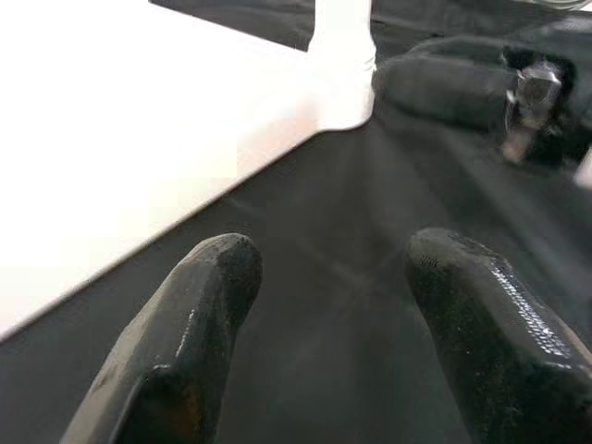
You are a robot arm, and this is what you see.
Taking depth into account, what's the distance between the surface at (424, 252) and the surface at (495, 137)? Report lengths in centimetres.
10.2 cm

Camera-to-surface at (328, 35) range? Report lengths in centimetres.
24.7 cm

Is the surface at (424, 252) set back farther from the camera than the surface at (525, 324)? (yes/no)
yes

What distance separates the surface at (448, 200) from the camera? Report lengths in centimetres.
23.0 cm

